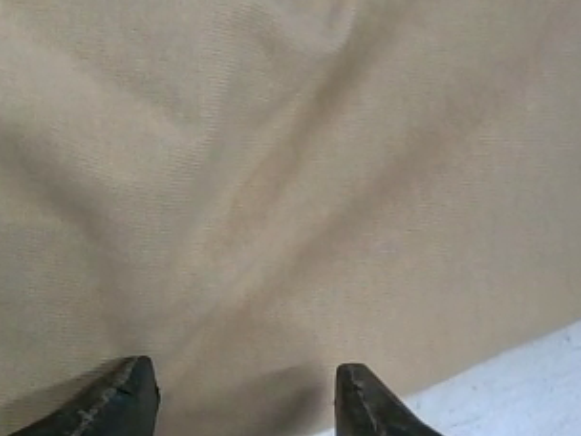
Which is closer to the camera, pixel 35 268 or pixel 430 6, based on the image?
pixel 35 268

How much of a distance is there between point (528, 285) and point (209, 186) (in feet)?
0.304

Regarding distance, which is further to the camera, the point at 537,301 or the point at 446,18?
the point at 537,301

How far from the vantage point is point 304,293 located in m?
0.161

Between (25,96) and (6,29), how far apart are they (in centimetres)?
1.2

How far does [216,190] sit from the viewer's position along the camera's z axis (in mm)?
148

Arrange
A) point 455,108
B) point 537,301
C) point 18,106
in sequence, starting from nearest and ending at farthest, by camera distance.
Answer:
point 18,106 < point 455,108 < point 537,301

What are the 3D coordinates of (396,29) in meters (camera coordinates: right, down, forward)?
(0.023, -0.040, 0.166)

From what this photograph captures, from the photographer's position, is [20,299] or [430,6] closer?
[20,299]

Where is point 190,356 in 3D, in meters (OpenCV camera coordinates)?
(-0.021, 0.028, 0.151)

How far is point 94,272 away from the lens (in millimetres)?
135

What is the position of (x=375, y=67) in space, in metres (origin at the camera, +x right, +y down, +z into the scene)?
(0.018, -0.031, 0.164)

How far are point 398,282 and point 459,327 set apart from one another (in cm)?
2.4

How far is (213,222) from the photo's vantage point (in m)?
0.149

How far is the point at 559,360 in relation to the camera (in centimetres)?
21.7

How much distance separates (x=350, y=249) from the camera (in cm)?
16.5

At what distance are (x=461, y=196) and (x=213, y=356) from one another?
68 mm

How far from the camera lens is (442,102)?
0.171 m

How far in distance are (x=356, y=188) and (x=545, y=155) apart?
0.054 metres

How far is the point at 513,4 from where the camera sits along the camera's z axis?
0.179m

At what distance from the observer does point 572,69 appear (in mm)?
191

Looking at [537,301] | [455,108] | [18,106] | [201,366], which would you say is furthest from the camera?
[537,301]

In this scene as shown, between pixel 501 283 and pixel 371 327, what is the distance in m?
0.040
